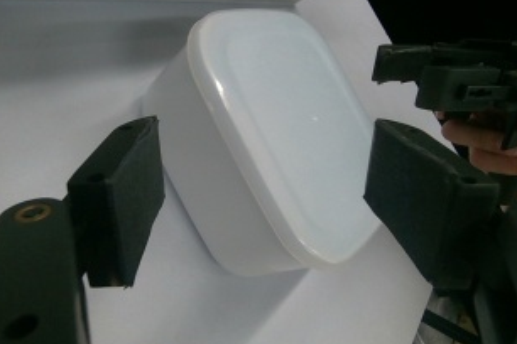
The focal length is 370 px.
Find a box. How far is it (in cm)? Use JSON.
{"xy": [281, 129], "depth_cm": 16.3}
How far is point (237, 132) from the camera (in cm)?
14.6
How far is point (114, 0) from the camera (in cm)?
21.6
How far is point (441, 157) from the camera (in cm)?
8.1
